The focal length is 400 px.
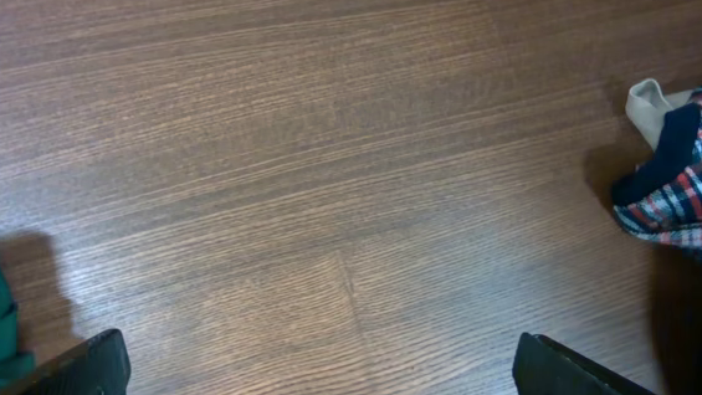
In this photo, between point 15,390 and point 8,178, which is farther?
point 8,178

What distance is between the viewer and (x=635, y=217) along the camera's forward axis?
0.292 m

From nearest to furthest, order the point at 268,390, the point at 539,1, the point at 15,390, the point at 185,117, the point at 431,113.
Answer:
the point at 15,390 < the point at 268,390 < the point at 185,117 < the point at 431,113 < the point at 539,1

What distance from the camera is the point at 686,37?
347 mm

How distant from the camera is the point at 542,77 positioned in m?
0.319

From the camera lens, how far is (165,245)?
0.253 m

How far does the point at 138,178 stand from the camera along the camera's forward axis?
0.849 feet

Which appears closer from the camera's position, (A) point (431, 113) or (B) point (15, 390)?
(B) point (15, 390)

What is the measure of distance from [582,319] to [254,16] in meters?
0.317

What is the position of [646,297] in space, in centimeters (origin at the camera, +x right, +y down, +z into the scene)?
(21.0, 7.1, 29.4)

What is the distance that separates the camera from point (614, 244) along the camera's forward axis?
11.76 inches

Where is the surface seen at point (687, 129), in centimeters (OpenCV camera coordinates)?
(23.0, -4.6, 28.7)

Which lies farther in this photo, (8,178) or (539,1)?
(539,1)

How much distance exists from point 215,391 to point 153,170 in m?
0.147

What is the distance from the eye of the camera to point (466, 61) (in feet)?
1.024

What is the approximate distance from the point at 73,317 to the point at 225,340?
94 mm

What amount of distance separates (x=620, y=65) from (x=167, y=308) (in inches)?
15.12

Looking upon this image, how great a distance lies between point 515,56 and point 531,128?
0.195 feet

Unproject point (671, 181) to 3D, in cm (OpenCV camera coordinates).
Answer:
(21.1, -1.0, 27.4)

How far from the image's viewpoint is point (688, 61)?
0.343 meters

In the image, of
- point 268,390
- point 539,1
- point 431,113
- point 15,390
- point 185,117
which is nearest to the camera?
point 15,390

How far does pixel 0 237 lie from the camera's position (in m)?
0.239

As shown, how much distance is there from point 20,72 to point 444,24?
0.305m
